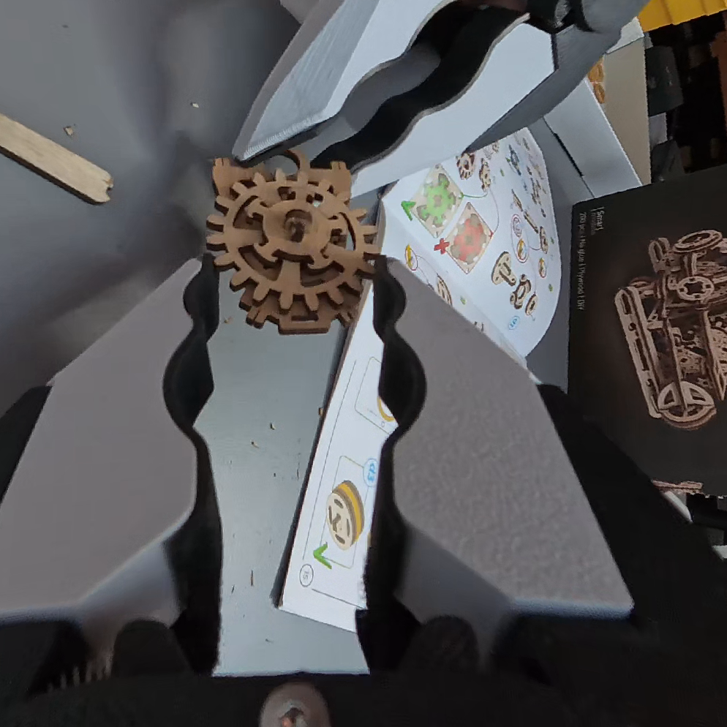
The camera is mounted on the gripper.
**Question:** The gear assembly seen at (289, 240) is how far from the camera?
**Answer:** 14.0 cm

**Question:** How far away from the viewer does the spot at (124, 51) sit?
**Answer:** 14.5 cm

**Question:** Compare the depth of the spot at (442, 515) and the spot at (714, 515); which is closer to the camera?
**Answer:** the spot at (442, 515)

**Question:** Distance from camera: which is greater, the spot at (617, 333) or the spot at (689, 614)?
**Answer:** the spot at (617, 333)

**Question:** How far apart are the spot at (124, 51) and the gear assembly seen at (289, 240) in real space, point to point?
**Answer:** 7.1 cm

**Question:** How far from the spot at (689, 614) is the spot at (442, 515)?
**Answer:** 2.7 cm

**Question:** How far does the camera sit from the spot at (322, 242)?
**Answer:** 14.0 cm

